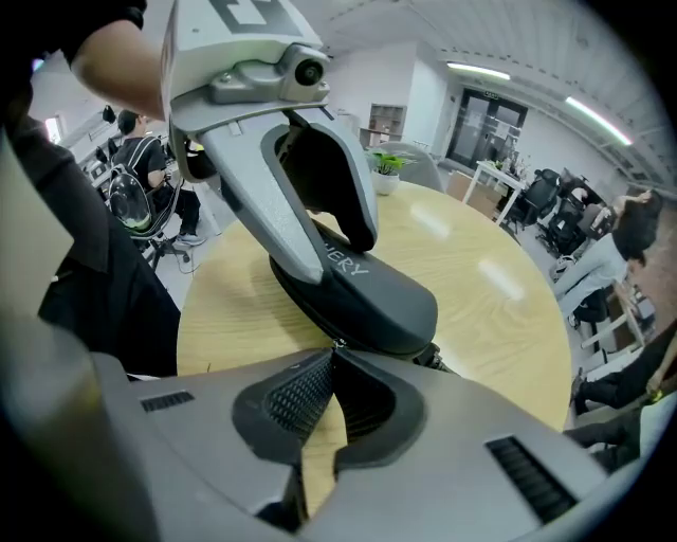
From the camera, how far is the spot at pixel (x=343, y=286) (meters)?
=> 0.112 m from the camera.
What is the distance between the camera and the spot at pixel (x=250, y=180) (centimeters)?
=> Around 8.4 cm.
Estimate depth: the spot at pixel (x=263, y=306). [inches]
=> Around 5.6 in.
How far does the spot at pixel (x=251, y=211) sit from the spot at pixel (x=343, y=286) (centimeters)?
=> About 7.8 cm apart.
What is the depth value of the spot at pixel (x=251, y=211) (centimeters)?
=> Approximately 8.8 cm.
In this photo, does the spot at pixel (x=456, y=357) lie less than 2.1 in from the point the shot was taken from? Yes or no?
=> No.
